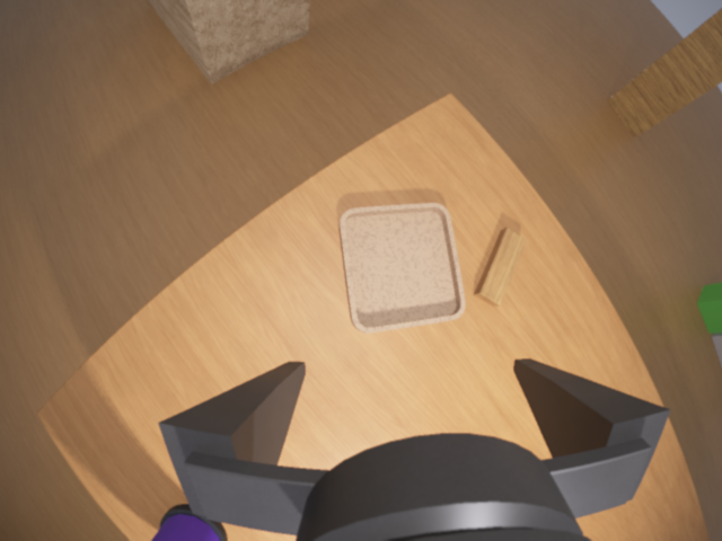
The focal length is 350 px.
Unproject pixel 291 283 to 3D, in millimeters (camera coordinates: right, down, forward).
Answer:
(-82, 15, 405)

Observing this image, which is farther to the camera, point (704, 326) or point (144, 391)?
point (704, 326)

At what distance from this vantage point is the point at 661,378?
3.852 ft

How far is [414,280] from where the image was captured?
423 millimetres

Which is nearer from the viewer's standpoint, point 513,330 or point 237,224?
point 513,330

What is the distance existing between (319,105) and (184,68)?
0.598 m

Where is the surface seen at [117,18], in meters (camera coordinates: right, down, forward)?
(-1.220, -1.233, 1.107)

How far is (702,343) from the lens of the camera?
4.133 ft

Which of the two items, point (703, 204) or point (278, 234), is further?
point (703, 204)

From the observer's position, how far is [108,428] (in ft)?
1.109

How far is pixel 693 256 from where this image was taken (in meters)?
1.341

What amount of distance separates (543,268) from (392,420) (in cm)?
29.8

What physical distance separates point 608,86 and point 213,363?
2237 mm

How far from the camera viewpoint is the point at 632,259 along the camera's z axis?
1.243m

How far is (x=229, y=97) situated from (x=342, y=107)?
41.9 centimetres

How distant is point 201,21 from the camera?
808 mm

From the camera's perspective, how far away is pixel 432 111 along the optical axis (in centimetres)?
47.5
